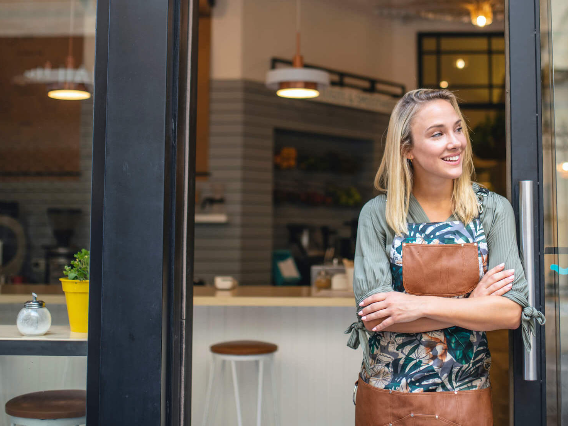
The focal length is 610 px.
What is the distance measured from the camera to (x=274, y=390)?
11.4ft

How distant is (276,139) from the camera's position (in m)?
6.95

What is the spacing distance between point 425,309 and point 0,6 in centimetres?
297

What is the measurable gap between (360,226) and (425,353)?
0.39m

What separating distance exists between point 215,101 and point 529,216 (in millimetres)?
5289

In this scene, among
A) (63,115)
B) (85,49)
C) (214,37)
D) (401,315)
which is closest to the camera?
(401,315)

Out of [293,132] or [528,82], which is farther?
[293,132]

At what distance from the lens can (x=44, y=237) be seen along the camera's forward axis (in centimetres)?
399

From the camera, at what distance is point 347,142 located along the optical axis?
7.50m

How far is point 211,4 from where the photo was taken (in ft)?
22.0

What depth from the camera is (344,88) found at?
23.9ft

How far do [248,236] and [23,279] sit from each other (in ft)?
11.4

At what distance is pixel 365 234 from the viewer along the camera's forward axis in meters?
1.68

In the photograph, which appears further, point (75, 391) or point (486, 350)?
point (75, 391)

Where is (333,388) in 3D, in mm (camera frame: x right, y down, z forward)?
(293, 1031, 3570)

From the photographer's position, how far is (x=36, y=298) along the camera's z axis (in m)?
2.15

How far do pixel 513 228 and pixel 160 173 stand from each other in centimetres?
103

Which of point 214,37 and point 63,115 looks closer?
point 63,115

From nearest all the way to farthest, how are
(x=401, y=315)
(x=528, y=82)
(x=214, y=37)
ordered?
1. (x=401, y=315)
2. (x=528, y=82)
3. (x=214, y=37)

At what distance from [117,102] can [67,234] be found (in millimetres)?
1666

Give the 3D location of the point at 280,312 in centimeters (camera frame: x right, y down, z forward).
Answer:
(-2, 60, 370)

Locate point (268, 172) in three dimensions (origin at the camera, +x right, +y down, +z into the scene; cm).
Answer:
(-17, -45, 680)

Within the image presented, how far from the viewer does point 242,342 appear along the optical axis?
3.49 m
